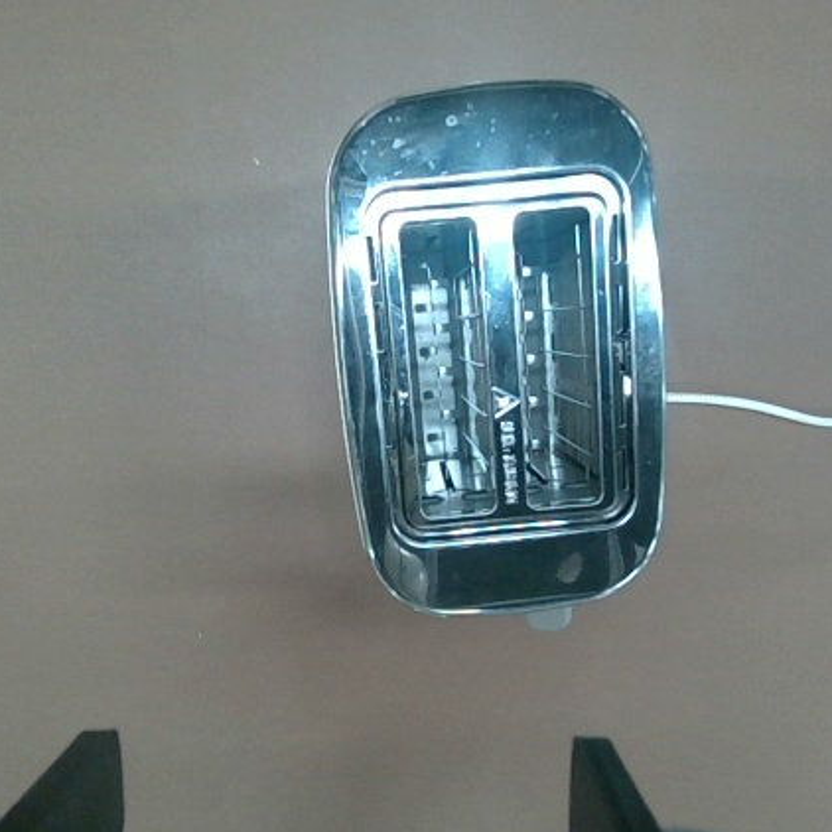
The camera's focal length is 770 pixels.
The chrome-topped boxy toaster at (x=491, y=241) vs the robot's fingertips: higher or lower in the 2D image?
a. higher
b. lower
a

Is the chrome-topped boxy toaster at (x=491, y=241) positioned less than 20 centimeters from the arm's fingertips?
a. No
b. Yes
a

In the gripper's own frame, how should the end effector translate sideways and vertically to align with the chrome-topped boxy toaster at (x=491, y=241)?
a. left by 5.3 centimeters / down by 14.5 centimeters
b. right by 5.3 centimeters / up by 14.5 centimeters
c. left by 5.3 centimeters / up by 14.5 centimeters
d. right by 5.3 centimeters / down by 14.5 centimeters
b

